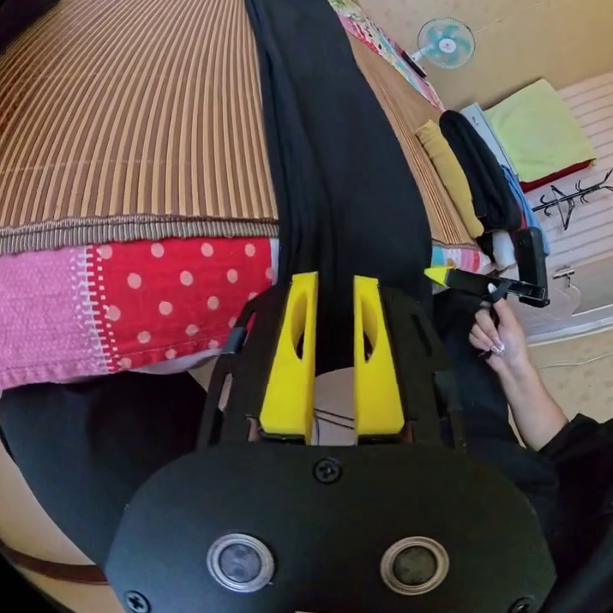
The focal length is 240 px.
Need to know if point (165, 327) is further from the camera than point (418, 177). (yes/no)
No

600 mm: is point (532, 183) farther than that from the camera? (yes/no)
Yes

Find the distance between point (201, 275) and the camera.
Roughly 152 mm

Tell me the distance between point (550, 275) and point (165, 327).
Roughly 2426 mm

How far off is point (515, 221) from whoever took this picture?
Roughly 520 mm

